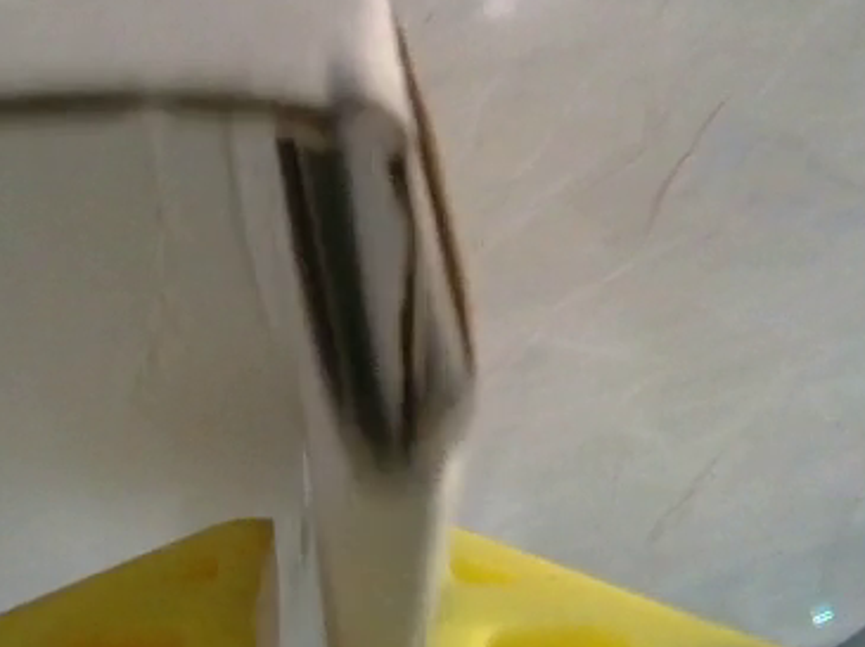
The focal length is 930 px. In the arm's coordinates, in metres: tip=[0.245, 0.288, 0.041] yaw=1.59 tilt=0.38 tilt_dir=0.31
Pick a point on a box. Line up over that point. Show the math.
Box: pixel (368, 356)
Going straight down, the gripper lands at: (308, 348)
Error right in the picture ≈ 0.004 m
Error up in the picture ≈ 0.020 m
Picture right, in the arm's axes = (cos(yaw), sin(yaw)) = (cos(1.59), sin(1.59)) = (-0.019, 1.000)
Picture up, in the arm's axes = (-sin(yaw), cos(yaw)) = (-1.000, -0.019)
Move = error right × picture right + error up × picture up = 0.004 × (-0.019, 1.000) + 0.020 × (-1.000, -0.019) = (-0.020, 0.004) m
Target = tip + move = (0.245, 0.288) + (-0.020, 0.004) = (0.225, 0.292) m
Distance to move = √((-0.020)² + 0.004²) = 0.02040 m
Lined up before moving (within 0.02 m)? 0.02040 ≥ 0.02, so no
